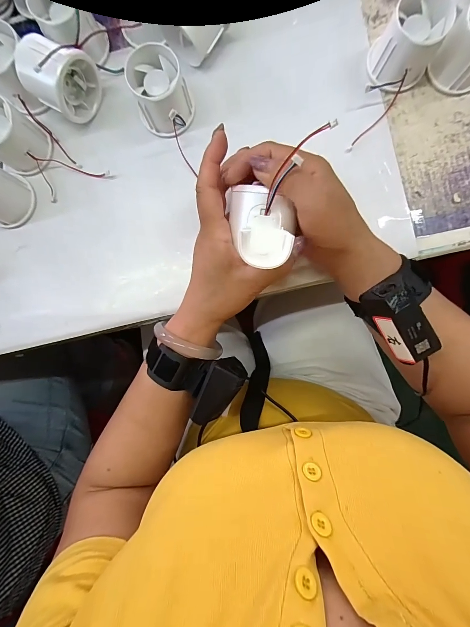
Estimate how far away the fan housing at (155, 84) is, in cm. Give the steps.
Opposite edges: (144, 43), (181, 133)
Real span ≈ 9.6 cm
Span in the image = √((181 - 144)² + (133 - 43)²) = 97 px
Focal length ≈ 280 px
Distance from the camera = focal length × real span / span in the image = 280 × 9.6 / 97 = 27.7 cm
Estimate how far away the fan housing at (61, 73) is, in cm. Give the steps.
Opposite edges: (15, 47), (101, 102)
Real span ≈ 10.0 cm
Span in the image = √((101 - 15)² + (102 - 47)²) = 102 px
Distance from the camera = focal length × real span / span in the image = 280 × 10.0 / 102 = 27.5 cm
